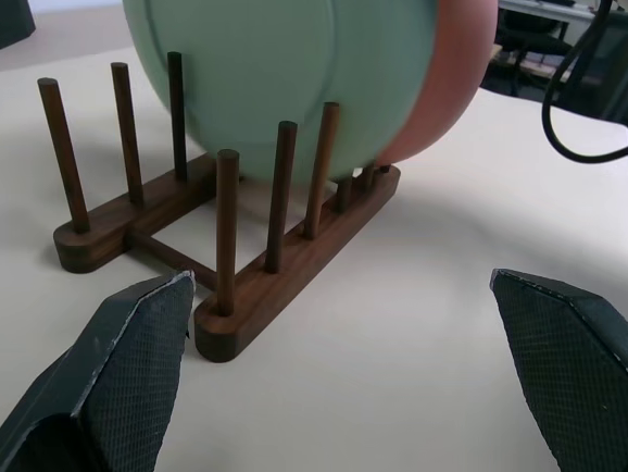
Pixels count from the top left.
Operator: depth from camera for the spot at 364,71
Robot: The depth is 0.196 m.
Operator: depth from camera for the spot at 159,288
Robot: The depth is 0.082 m.
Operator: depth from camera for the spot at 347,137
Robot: The depth is 0.216 m.
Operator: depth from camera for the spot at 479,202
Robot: The depth is 0.339 m.
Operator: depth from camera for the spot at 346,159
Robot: The depth is 0.224 m.
